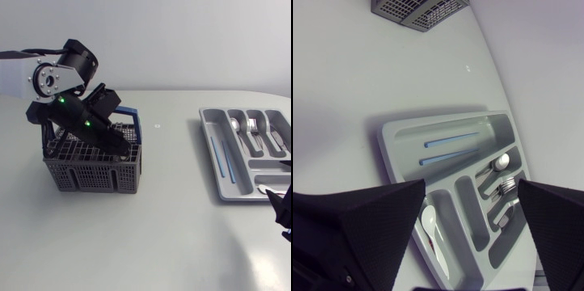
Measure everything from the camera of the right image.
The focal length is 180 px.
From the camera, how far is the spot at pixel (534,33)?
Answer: 54.2 centimetres
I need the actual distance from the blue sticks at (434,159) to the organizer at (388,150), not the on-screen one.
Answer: 10.2 centimetres
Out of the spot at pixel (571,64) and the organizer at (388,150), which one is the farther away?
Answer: the spot at pixel (571,64)
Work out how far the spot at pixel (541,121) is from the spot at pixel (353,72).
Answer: 64.0 centimetres
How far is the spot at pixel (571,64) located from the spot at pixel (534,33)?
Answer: 19.3 centimetres
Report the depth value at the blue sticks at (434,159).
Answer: 28.2 centimetres
